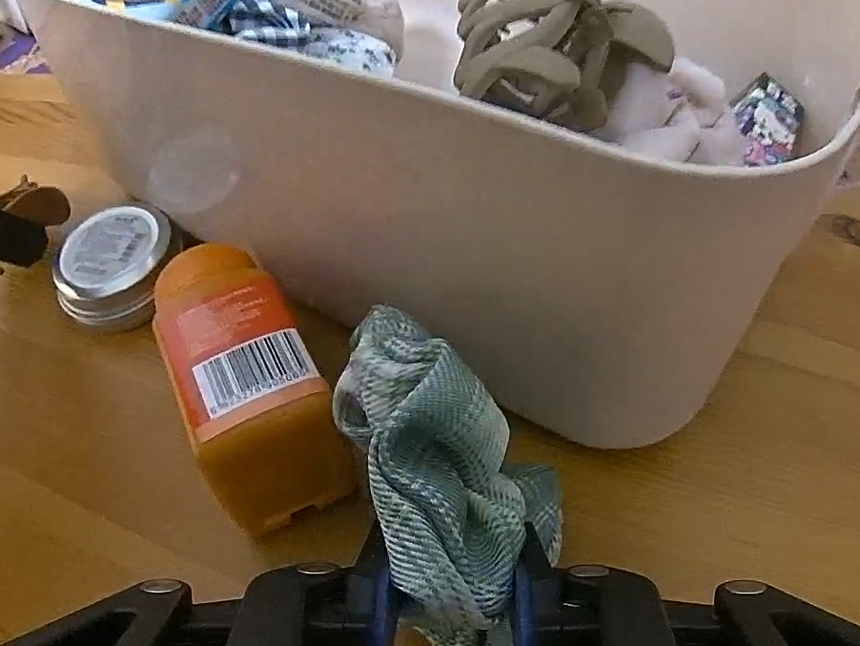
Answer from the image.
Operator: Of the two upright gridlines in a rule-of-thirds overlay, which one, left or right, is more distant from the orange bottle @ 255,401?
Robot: right
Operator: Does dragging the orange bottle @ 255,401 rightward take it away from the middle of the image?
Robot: no
